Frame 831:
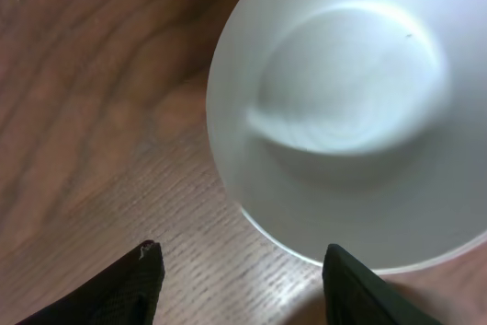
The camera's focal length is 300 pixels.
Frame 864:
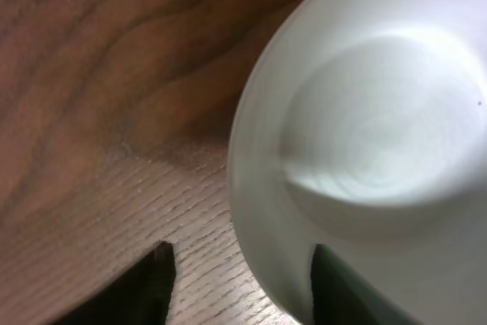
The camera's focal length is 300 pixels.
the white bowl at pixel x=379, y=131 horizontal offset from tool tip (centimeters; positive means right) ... +5
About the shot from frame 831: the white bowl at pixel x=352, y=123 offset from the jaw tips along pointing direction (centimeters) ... 7
